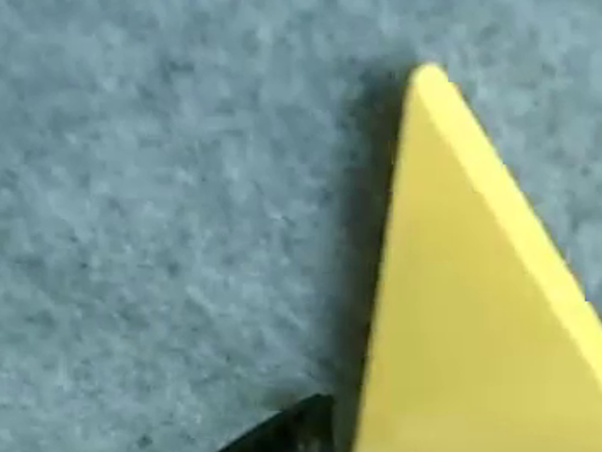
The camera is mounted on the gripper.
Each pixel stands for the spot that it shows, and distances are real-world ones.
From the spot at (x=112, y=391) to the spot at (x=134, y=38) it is 2 in.
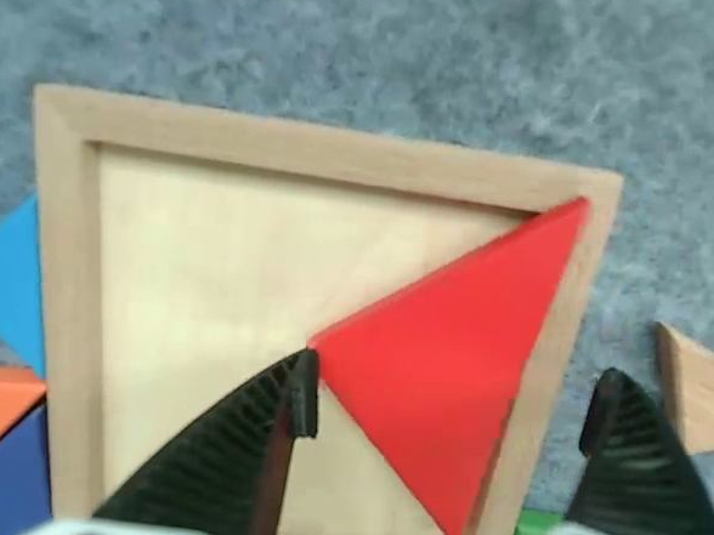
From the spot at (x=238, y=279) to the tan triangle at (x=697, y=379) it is 4 in.
